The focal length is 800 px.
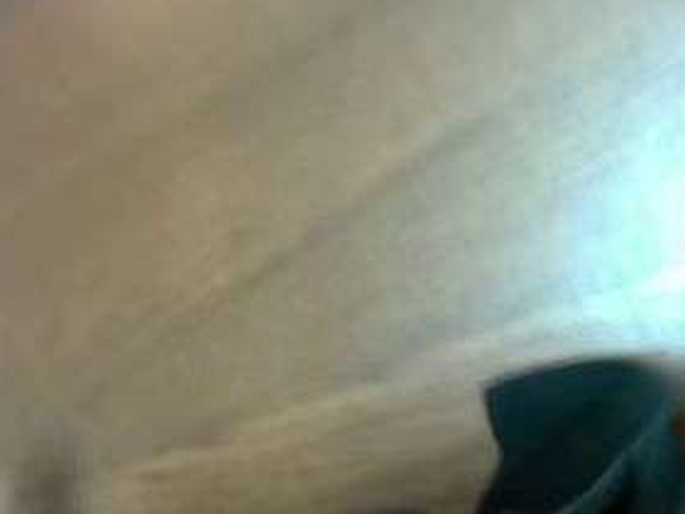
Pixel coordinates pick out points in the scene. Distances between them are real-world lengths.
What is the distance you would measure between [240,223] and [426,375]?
6.44 inches

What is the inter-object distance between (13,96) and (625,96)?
0.461 m

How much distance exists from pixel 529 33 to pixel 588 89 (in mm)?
47

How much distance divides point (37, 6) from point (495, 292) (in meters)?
0.417

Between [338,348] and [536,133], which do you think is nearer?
[536,133]

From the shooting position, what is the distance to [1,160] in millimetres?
655

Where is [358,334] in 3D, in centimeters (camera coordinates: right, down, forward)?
(1.1, 4.7, 48.8)

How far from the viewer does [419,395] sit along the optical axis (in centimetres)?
46.6

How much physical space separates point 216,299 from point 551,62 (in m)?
0.264

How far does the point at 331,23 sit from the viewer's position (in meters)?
0.507

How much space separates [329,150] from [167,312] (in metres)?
0.165

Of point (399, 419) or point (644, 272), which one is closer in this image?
point (644, 272)

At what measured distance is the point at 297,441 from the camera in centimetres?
50.9

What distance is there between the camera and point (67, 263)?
618mm

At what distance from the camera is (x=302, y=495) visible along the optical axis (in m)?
0.505

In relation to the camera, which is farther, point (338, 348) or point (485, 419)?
point (338, 348)

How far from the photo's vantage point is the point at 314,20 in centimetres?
51.3

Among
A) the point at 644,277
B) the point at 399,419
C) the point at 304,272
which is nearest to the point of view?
the point at 644,277

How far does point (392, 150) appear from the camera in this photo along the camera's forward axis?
481 millimetres

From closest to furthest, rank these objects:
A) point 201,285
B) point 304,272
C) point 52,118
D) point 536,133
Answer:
point 536,133 → point 304,272 → point 201,285 → point 52,118

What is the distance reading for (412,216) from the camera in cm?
47.3

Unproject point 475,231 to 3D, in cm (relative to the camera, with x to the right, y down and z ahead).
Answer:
(7.7, -1.5, 45.1)

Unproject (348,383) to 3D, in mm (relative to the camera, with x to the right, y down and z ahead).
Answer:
(5, 78, 491)
